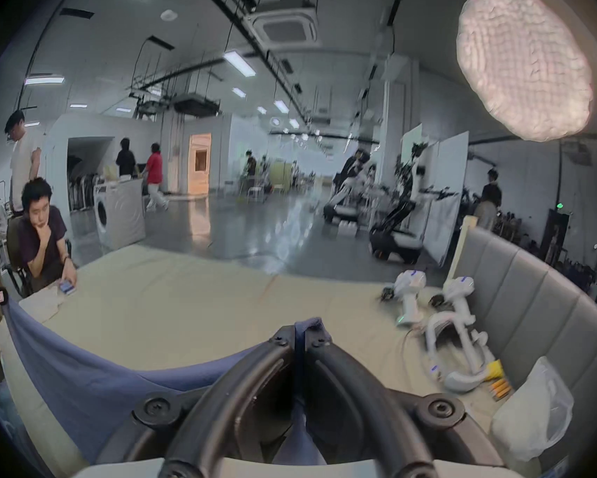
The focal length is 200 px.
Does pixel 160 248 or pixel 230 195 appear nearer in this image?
pixel 160 248

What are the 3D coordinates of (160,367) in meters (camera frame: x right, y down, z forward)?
(-0.363, 0.331, 0.362)

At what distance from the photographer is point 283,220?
3.925 m

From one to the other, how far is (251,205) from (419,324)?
493.9cm

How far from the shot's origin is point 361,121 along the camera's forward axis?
597.9 centimetres

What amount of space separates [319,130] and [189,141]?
486.5 centimetres

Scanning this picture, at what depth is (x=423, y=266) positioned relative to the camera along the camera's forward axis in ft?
7.380

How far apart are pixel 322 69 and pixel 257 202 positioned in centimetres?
484.0

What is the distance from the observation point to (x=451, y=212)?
201.7 cm

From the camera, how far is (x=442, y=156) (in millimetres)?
2302

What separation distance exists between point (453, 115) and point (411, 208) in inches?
217.16

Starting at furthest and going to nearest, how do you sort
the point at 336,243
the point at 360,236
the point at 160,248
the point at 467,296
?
the point at 360,236 > the point at 336,243 > the point at 160,248 > the point at 467,296

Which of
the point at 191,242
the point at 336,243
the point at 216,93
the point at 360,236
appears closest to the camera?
the point at 191,242

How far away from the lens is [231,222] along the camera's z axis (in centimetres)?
349.2

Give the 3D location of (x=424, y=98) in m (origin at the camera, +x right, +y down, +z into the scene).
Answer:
(3.966, -4.476, 4.420)

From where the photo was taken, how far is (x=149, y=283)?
0.692 metres

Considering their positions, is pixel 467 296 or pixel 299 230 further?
pixel 299 230

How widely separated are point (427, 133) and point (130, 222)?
24.683ft

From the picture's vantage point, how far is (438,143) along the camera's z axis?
245.2 cm

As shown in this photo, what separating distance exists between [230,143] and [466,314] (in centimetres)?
714.2

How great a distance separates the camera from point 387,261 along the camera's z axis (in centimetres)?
237.0

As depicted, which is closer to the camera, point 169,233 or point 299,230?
point 169,233

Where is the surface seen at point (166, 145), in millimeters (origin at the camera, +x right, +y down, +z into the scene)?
(-4760, -3363, 5607)
